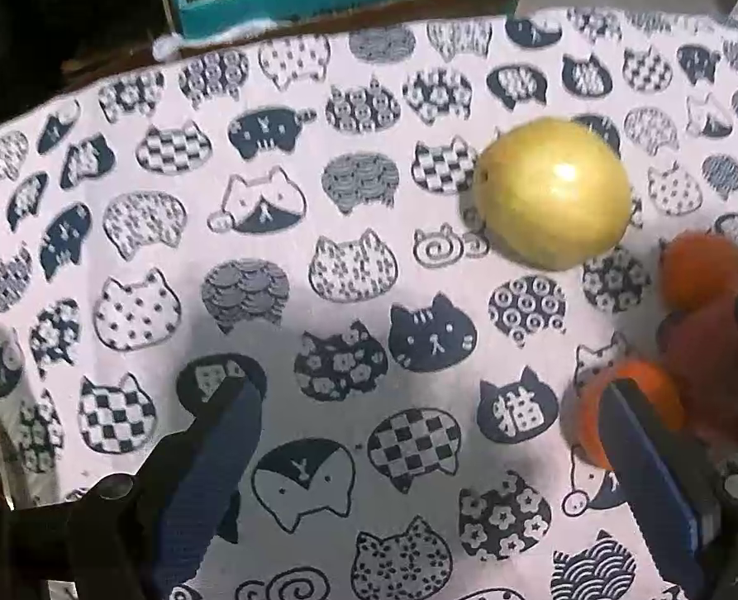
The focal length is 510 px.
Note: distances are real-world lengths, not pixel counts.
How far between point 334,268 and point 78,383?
0.130 m

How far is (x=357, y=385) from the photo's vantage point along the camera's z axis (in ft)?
0.715

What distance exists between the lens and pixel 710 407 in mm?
174

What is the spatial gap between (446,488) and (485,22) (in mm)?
269

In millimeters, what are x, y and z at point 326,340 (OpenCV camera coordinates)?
(-19, 18, 224)

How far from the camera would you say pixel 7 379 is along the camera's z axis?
207mm

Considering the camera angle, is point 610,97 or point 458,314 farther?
point 610,97

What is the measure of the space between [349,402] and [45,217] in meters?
0.185

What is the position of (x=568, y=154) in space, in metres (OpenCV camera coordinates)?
(0.086, -0.062, 0.200)

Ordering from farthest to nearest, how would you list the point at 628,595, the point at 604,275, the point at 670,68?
the point at 670,68 → the point at 604,275 → the point at 628,595

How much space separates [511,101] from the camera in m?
0.277

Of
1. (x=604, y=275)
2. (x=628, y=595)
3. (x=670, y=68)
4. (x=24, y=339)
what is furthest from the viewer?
(x=670, y=68)

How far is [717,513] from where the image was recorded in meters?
0.065

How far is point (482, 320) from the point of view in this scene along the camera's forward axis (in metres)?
0.235

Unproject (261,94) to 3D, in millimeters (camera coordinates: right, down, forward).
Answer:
(-62, -113, 264)

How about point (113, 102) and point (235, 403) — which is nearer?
point (235, 403)

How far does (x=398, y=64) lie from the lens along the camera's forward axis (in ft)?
0.892

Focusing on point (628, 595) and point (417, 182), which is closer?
point (628, 595)

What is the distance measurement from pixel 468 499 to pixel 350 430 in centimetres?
5.8

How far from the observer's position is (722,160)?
275 mm

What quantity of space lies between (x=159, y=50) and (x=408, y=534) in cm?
40.6

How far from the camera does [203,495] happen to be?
9.0 cm

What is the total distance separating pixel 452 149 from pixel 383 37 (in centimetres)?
8.1
